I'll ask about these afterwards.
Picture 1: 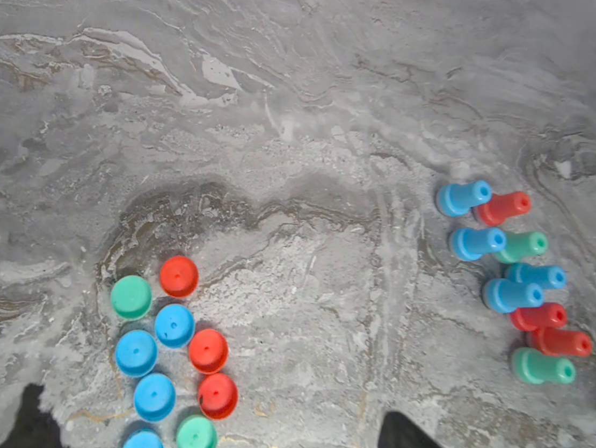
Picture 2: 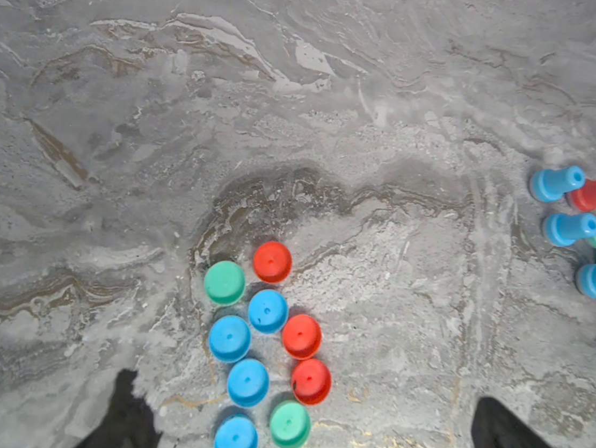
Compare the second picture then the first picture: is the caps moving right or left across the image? left
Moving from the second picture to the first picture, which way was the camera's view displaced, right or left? right
